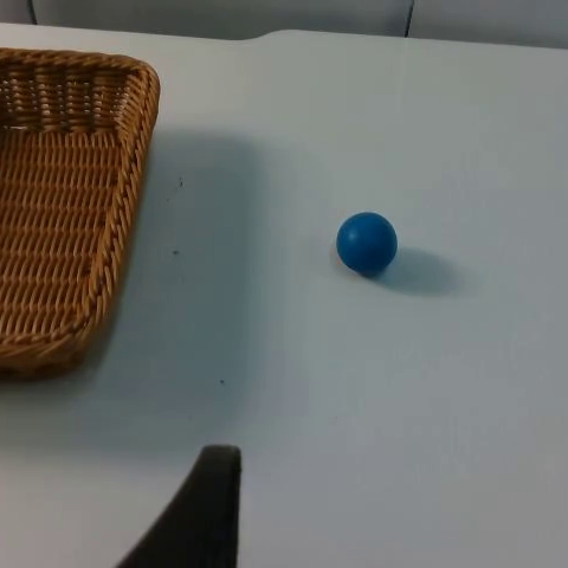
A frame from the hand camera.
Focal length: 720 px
(1) How far should the jaws open to grab the blue ball?
Solution: Approx. 4.4 cm.
(2) Along the viewing direction, how far away is the blue ball?
Solution: Approx. 48.9 cm.
(3) The tan wicker basket is how far from the camera?
Solution: Approx. 52.8 cm.
